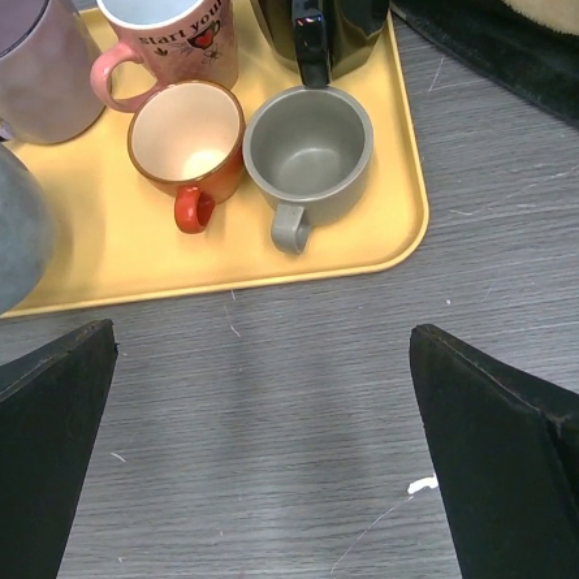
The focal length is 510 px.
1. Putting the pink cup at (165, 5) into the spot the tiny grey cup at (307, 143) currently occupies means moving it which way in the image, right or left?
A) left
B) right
B
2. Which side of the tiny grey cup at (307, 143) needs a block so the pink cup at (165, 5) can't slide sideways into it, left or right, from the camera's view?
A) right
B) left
B
